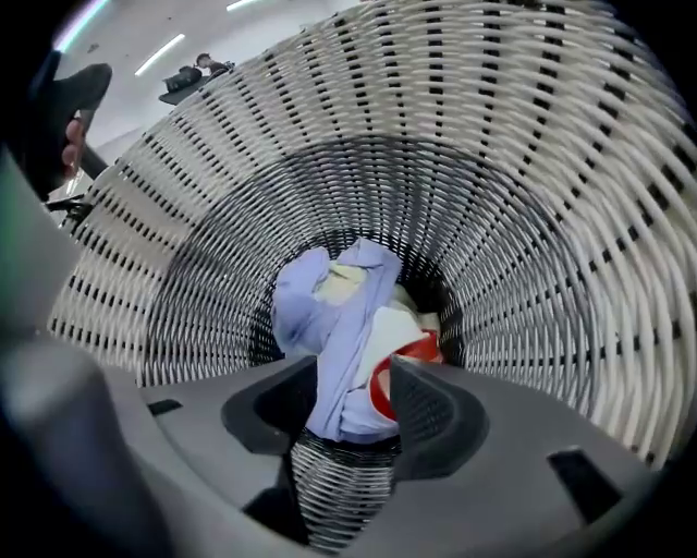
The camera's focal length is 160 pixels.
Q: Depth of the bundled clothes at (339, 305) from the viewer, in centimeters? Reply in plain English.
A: Roughly 24.5 cm.
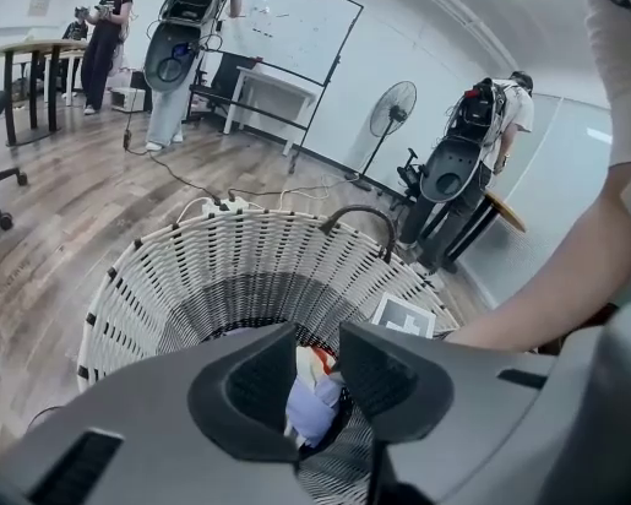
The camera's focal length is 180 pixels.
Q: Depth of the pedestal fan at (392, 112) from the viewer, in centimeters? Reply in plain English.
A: Roughly 175.6 cm.
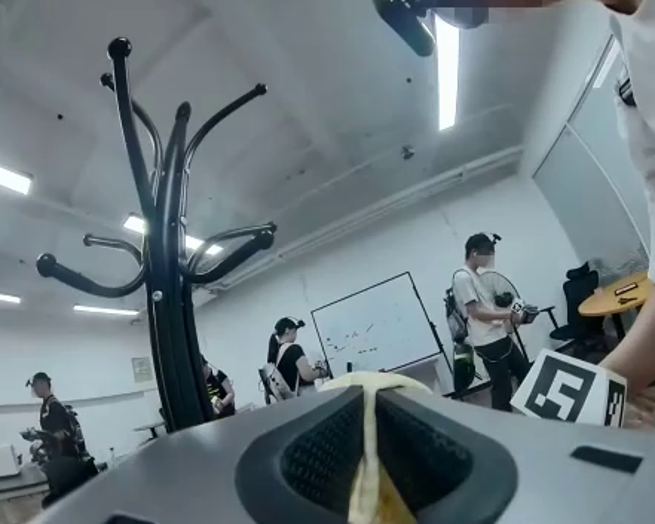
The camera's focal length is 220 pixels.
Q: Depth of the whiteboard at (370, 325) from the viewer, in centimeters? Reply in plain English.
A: Roughly 226.2 cm.
